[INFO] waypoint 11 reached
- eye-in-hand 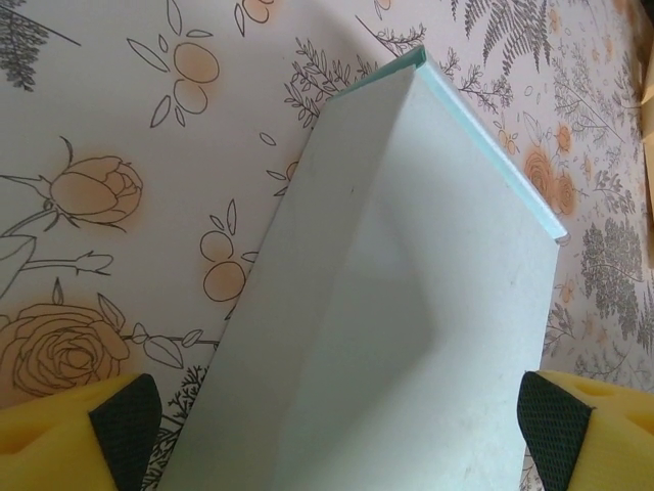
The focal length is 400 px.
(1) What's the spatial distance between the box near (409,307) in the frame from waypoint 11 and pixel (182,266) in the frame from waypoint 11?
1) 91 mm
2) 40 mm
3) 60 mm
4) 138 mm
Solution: 3
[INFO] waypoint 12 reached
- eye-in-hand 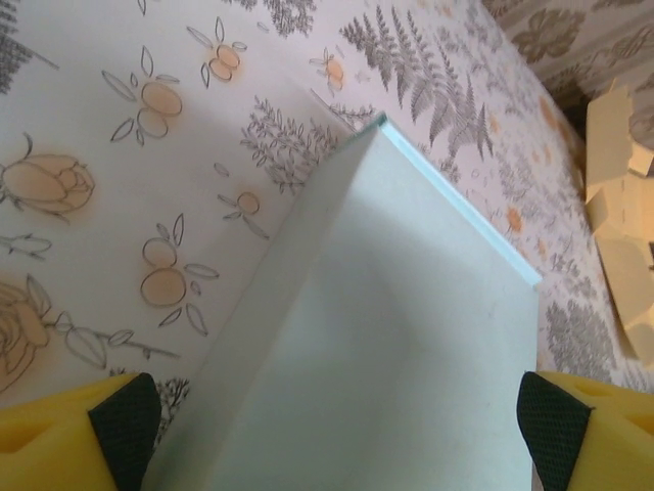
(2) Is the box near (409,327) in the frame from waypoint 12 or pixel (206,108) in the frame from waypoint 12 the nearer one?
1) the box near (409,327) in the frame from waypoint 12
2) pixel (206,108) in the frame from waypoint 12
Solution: 1
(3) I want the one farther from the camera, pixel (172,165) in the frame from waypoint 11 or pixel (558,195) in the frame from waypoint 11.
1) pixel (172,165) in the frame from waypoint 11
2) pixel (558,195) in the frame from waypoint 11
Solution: 2
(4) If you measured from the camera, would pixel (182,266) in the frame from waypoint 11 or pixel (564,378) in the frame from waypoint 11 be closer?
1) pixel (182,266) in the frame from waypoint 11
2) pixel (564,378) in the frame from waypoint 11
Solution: 2
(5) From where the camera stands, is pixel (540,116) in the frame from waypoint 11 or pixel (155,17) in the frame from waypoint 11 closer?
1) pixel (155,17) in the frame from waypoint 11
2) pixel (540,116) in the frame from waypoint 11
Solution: 1
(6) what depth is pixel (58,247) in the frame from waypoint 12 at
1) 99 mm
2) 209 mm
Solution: 1
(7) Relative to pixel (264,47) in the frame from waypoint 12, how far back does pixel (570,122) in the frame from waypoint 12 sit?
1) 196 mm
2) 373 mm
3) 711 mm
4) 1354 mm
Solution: 2
